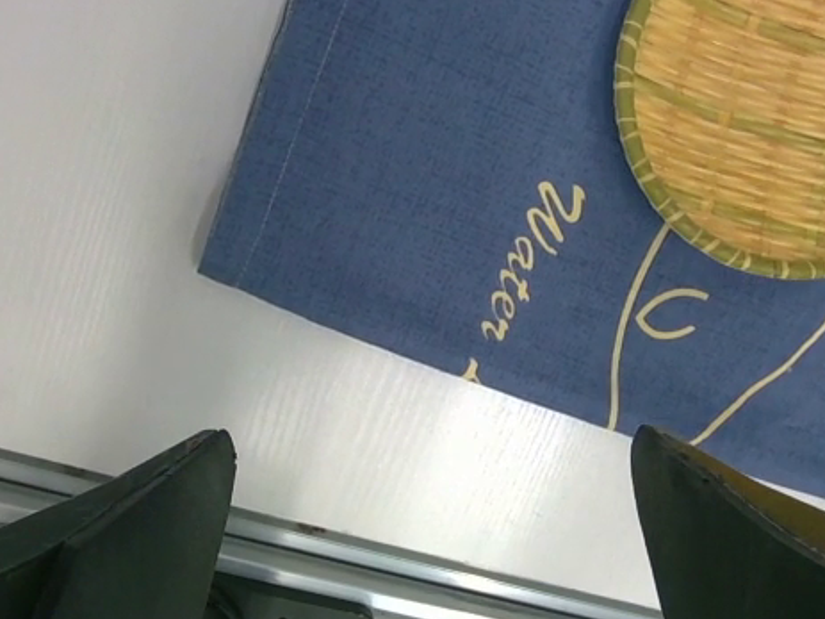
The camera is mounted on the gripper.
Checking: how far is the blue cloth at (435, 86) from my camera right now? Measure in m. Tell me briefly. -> Its depth is about 0.318 m.
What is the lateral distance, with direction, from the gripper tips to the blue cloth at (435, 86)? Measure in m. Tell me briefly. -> That's 0.001 m to the right.
